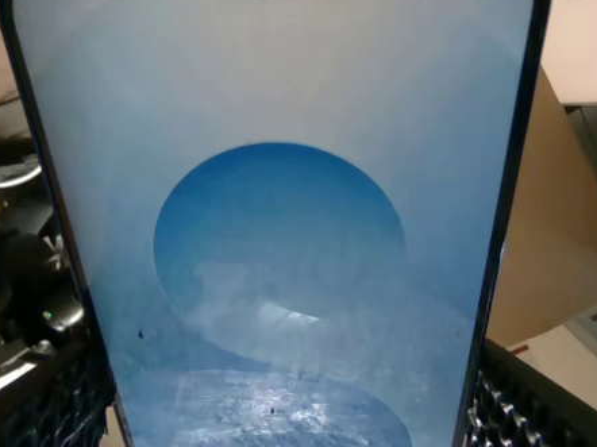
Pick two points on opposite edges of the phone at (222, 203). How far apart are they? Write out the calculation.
True span ≈ 7.7 cm
Edge pixels: (54, 203), (511, 203)
Span in pixels = 511 − 54 = 457 px
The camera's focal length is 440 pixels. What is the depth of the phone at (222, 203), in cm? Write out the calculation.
Distance = focal length × true span ÷ span in pixels = 440 × 7.7 ÷ 457 = 7.4 cm
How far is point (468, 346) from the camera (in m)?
0.084
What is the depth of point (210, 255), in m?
0.078
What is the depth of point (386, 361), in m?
0.086
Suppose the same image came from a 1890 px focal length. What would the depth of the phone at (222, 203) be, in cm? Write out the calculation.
Distance = focal length × true span ÷ span in pixels = 1890 × 7.7 ÷ 457 = 31.8 cm
